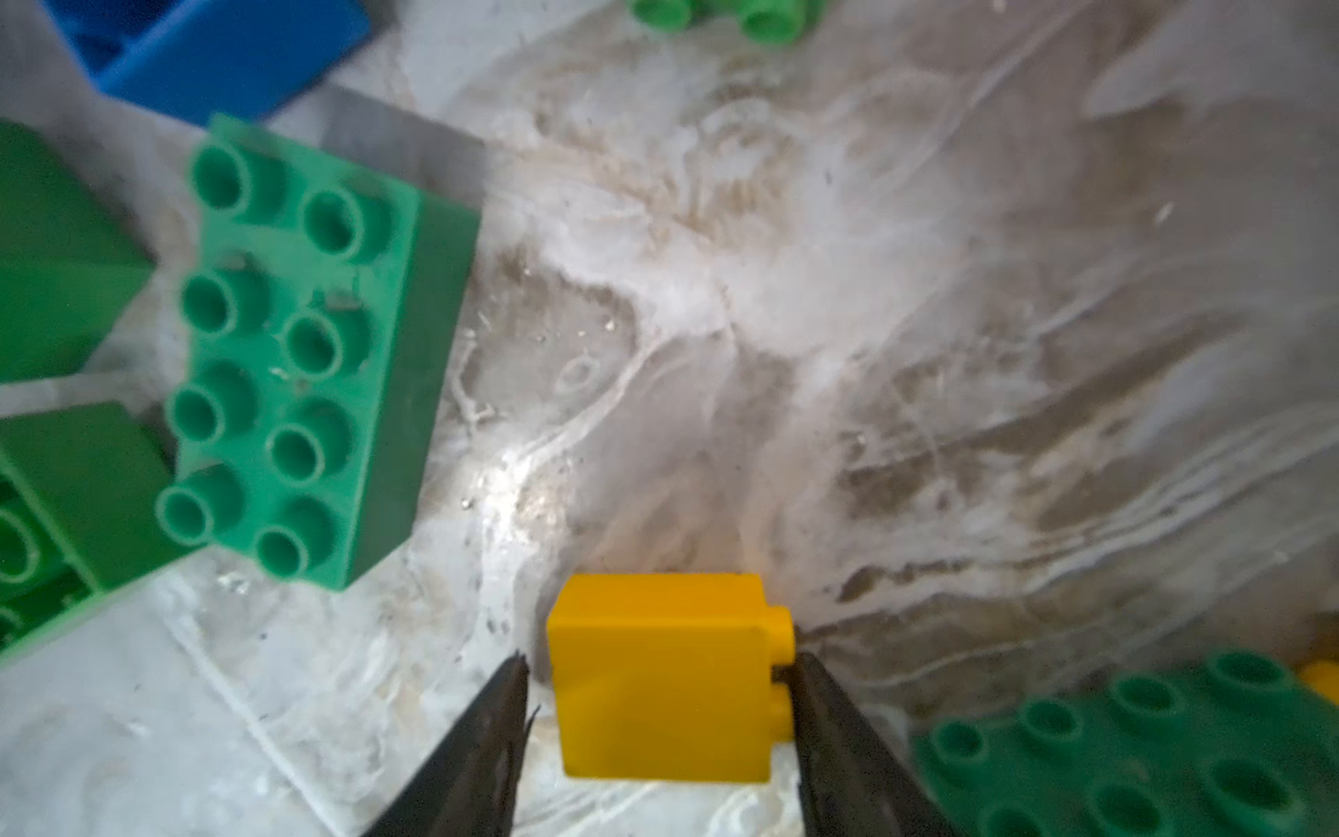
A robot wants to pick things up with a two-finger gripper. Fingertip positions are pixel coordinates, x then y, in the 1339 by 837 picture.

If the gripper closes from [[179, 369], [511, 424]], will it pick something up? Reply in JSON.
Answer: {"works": true}

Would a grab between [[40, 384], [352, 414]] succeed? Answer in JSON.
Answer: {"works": false, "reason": "finger_hits_object"}

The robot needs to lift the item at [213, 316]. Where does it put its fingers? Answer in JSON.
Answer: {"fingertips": [[156, 322], [555, 388]]}

